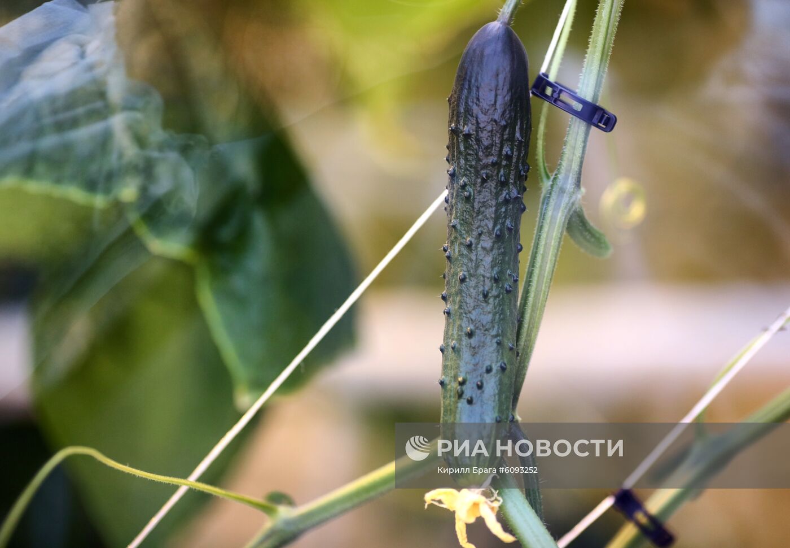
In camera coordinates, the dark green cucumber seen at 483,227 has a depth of 26.2 cm.
